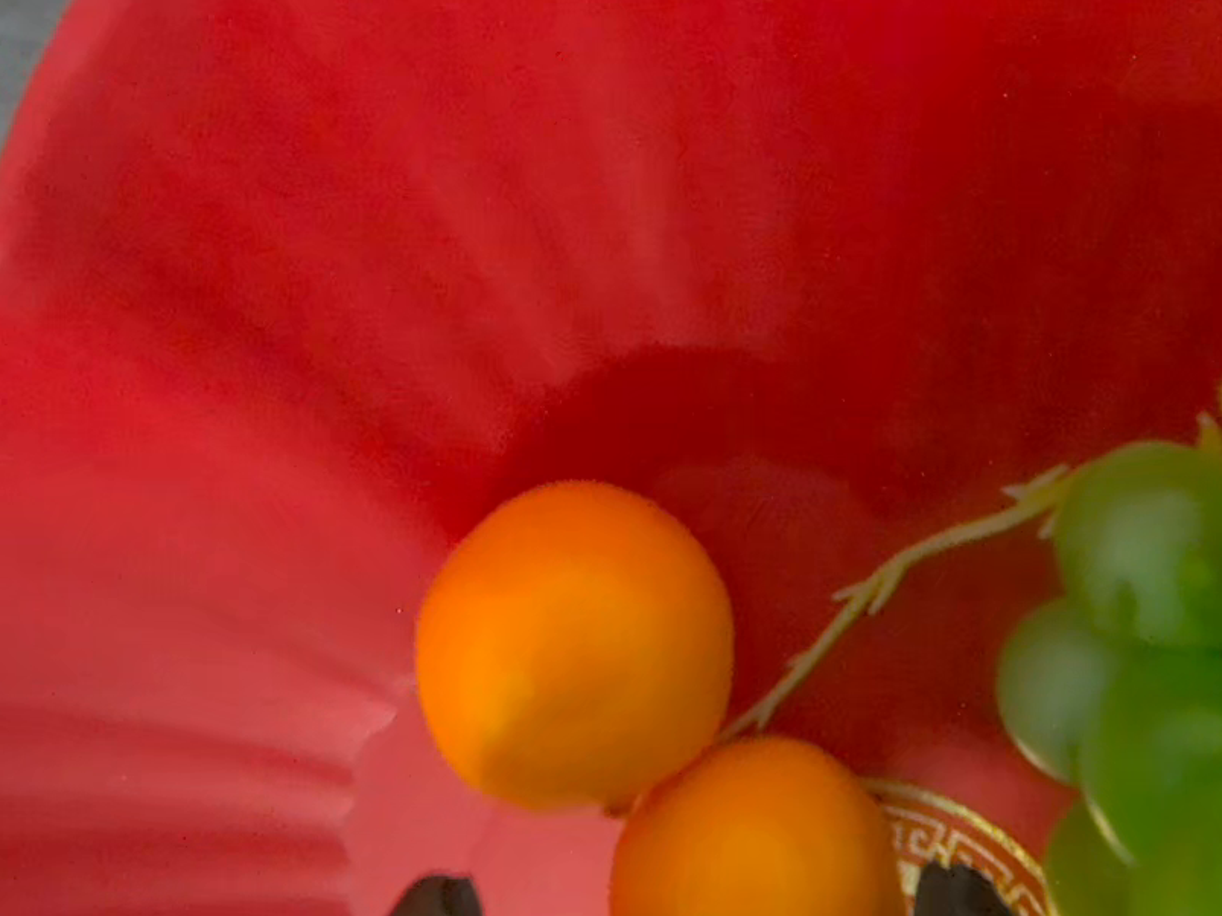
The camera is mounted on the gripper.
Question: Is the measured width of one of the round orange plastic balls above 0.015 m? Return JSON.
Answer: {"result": true}

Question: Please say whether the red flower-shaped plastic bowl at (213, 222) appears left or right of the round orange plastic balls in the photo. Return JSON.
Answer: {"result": "left"}

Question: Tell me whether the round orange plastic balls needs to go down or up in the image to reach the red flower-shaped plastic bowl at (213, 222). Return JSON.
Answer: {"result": "up"}

